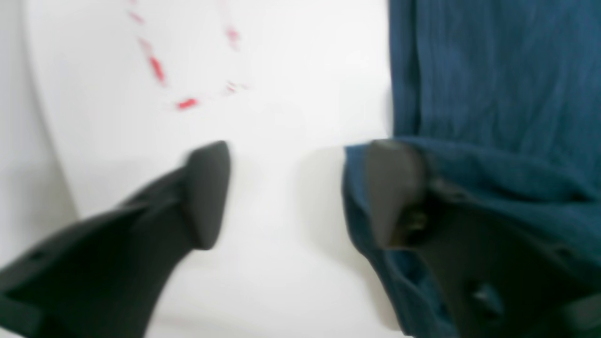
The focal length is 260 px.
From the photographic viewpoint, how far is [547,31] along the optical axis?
0.498ft

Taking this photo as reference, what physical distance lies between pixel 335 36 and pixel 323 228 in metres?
0.148

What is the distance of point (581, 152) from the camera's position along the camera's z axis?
0.148 m

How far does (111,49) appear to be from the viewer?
0.244 metres

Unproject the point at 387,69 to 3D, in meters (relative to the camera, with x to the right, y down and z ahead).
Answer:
(0.058, -0.073, 0.181)

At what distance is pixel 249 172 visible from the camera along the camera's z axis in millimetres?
223

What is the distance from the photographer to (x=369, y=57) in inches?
7.21

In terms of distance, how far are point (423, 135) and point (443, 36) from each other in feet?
0.216

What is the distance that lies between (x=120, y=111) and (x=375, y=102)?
0.244 meters

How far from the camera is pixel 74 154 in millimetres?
276

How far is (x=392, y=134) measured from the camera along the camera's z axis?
0.607 ft

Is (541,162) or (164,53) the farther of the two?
(164,53)

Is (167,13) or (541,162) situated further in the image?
(167,13)

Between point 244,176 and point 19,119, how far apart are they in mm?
339

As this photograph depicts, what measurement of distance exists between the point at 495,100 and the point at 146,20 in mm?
291

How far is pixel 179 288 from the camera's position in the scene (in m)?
0.258

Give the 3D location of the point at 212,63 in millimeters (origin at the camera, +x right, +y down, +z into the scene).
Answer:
(-80, -93, 219)

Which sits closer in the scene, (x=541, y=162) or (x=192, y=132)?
(x=541, y=162)

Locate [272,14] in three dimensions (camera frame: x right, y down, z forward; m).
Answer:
(-0.026, -0.123, 0.198)

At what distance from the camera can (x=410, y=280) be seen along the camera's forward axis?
190 millimetres

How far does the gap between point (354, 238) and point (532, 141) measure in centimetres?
12.8
